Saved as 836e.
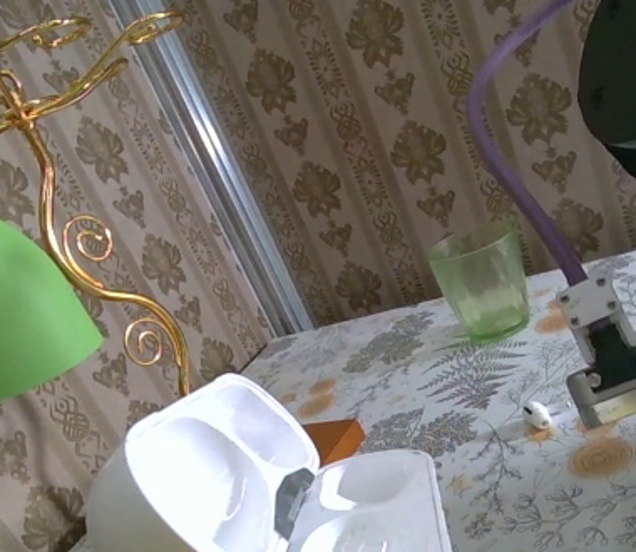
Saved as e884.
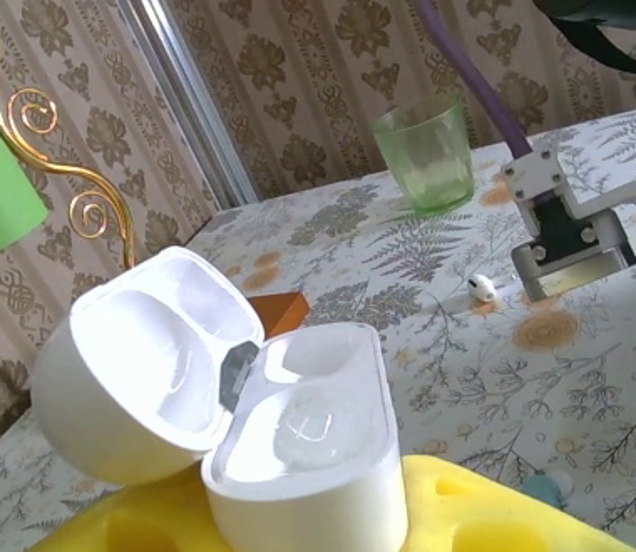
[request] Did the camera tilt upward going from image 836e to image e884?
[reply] No
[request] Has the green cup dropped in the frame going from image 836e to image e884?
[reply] No
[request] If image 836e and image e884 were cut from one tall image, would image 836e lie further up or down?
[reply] Up
